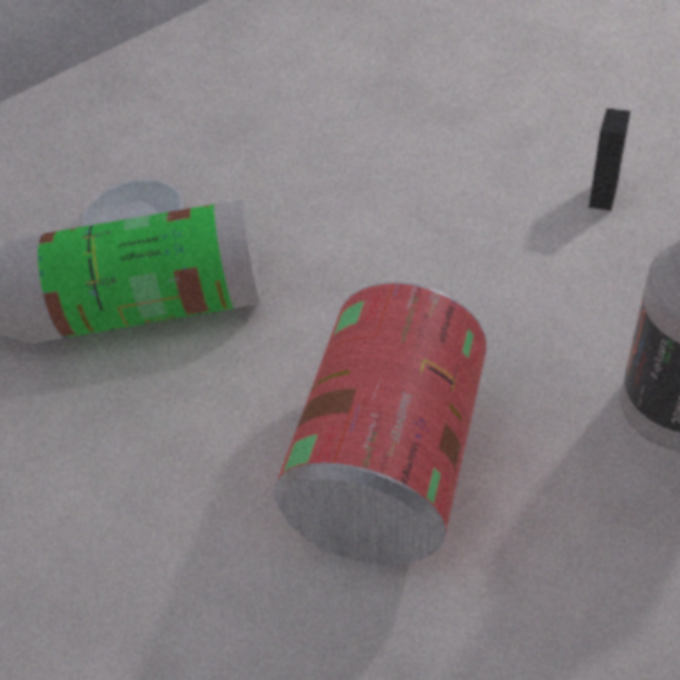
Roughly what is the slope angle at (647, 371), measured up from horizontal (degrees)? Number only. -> 90
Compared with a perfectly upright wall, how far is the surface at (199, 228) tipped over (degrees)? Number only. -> 77
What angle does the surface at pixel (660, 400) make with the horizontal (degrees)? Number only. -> 90
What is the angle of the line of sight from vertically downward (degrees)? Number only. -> 42
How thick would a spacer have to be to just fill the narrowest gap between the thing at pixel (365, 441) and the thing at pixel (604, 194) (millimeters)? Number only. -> 153
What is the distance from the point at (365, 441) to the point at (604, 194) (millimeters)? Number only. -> 259
